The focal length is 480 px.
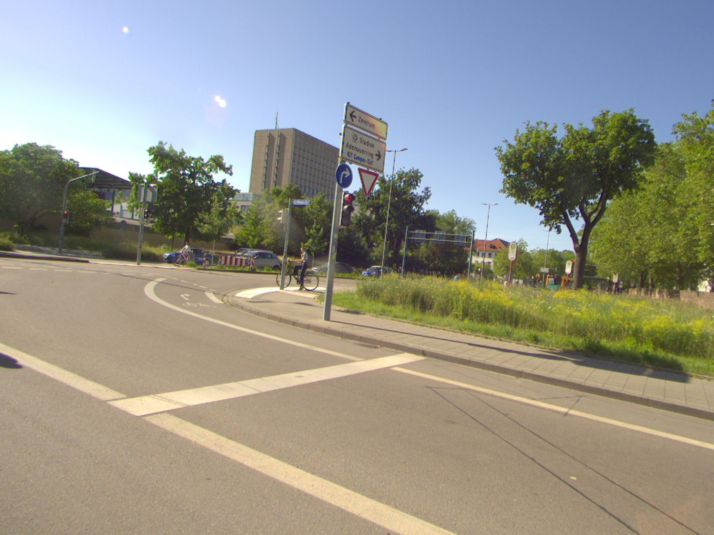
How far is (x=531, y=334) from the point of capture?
1154 centimetres

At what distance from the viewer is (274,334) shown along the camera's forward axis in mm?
10178

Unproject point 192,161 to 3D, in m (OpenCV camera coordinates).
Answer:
(-18.94, -11.84, 57.29)

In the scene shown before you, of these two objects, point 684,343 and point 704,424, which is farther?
point 684,343

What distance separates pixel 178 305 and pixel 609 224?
51.8m

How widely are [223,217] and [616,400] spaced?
52450 millimetres

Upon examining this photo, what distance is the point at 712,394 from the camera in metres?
8.08

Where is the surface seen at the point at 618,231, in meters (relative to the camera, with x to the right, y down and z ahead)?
(28.35, -3.72, 50.81)

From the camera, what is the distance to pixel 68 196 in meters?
39.9

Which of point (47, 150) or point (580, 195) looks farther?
point (47, 150)

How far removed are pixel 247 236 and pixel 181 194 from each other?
38.8ft

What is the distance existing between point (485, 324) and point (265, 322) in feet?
19.4

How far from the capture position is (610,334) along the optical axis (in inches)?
471

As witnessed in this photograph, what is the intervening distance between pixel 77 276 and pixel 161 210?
37.1 metres

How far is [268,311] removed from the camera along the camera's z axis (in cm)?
1307

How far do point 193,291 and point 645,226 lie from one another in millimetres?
42710

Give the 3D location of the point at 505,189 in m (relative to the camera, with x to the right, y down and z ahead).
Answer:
(8.28, -4.17, 26.42)

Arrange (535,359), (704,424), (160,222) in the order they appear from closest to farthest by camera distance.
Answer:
(704,424), (535,359), (160,222)

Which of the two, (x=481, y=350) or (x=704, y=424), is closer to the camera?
(x=704, y=424)

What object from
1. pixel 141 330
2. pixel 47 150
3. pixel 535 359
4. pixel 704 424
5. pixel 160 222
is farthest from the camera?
pixel 160 222

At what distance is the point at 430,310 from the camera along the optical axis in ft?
48.6

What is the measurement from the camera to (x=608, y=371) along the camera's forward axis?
30.3 feet

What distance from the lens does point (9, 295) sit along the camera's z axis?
10974 mm
